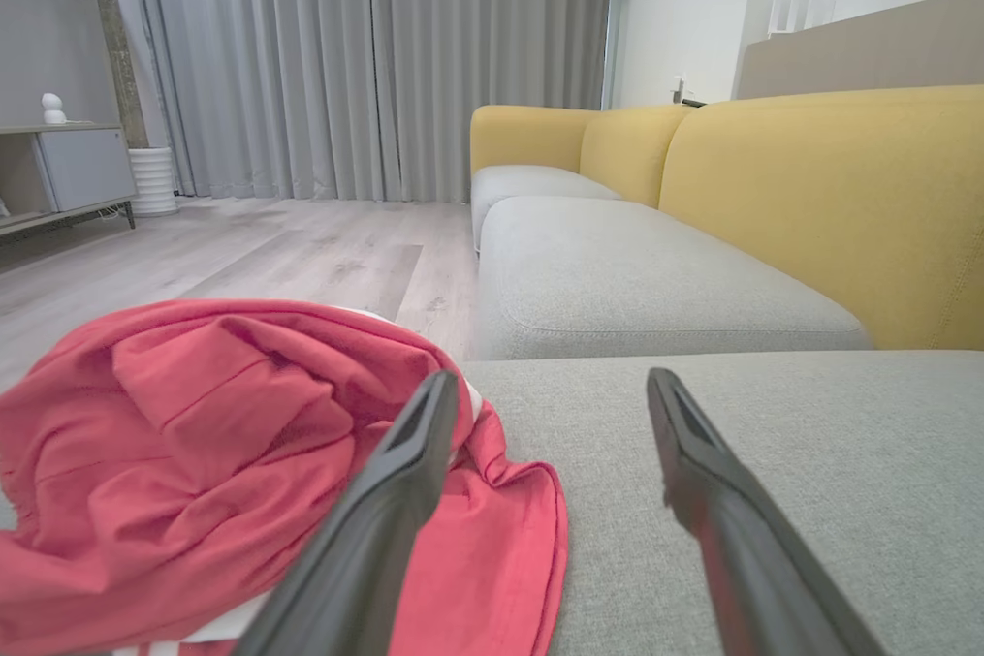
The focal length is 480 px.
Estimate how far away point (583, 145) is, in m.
2.566
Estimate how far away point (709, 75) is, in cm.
186.5
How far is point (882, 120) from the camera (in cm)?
76.0
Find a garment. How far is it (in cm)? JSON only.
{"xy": [171, 460], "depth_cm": 17.4}
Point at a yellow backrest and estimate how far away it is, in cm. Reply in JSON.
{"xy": [899, 199], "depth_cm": 70.7}
